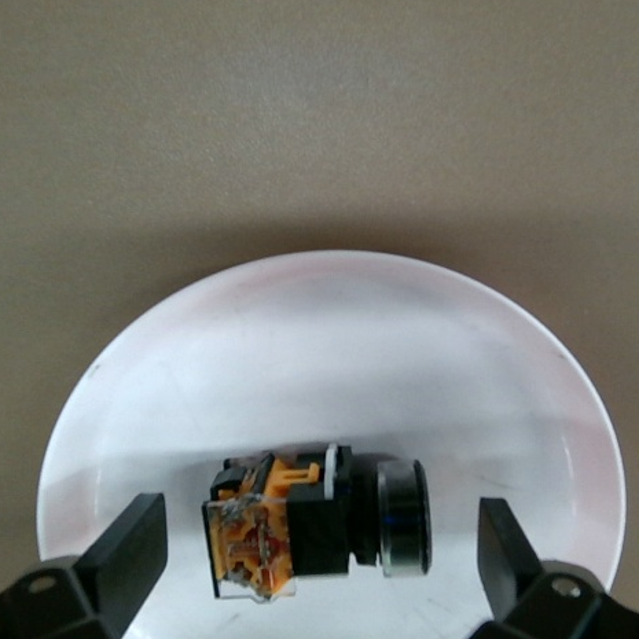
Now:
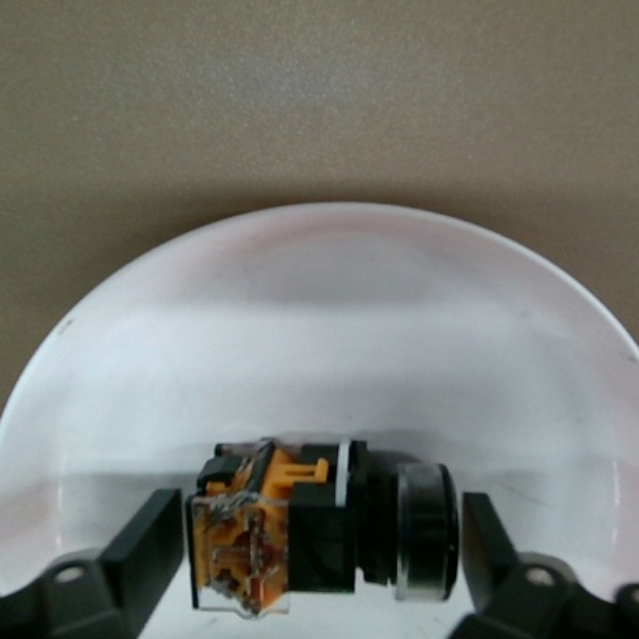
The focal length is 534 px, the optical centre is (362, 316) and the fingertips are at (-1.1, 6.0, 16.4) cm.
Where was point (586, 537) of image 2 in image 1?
[550, 514]
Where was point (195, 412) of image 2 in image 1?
[205, 434]
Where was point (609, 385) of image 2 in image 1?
[549, 381]
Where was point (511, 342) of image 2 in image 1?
[465, 352]
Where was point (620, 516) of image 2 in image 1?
[576, 491]
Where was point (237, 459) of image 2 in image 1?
[242, 470]
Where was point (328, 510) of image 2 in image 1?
[319, 503]
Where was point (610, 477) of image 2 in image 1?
[564, 460]
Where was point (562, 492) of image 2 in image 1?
[524, 477]
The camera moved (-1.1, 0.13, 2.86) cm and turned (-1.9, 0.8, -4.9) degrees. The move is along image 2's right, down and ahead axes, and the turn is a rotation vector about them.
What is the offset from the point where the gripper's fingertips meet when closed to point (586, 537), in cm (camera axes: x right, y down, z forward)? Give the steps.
Match in image 1: (550, 514)
Lens distortion: small
With the camera's turn undone = (550, 514) rotated by (1.9, -0.8, 4.9) degrees = (523, 508)
Disparity in x = 523 - 586 = -63 px
Pixels from centre = 523 - 362 = 161 px
Depth = (focal length * move right - pixels from centre * move ahead) / disparity = (534 * (-1.1) - 161 * 2.86) / (-63) = (-587.4 - 460.46) / (-63) = -1047.86 / (-63) = 16.6 cm
Right of the camera = (x - centre x) * depth / focal length = (586 - 362) * 16.6 / 534 = 7.0 cm
Down from the camera = (y - centre y) * depth / focal length = (537 - 316) * 16.6 / 534 = 6.9 cm
From the fingertips = (right, down, depth) - fingertips = (7.0, 6.9, 16.6) - (-1.1, 6.0, 16.4) = (8.1, 0.9, 0.2) cm
Between the fingers? no
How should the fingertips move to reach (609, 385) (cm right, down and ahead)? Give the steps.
Match in image 1: (549, 381)
Lens distortion: small
With the camera's turn undone = (549, 381) rotated by (1.9, -0.8, 4.9) degrees = (535, 378)
Disparity in x = 535 - 609 = -74 px
Pixels from centre = 535 - 362 = 173 px
Depth = (focal length * move right - pixels from centre * move ahead) / disparity = (534 * (-1.1) - 173 * 2.86) / (-74) = (-587.4 - 494.78) / (-74) = -1082.18 / (-74) = 14.6 cm
Right of the camera = (x - centre x) * depth / focal length = (609 - 362) * 14.6 / 534 = 6.8 cm
Down from the camera = (y - centre y) * depth / focal length = (385 - 316) * 14.6 / 534 = 1.9 cm
From the fingertips = (right, down, depth) - fingertips = (6.8, 1.9, 14.6) - (-1.1, 6.0, 16.4) = (7.9, -4.1, -1.8) cm
Between the fingers? no
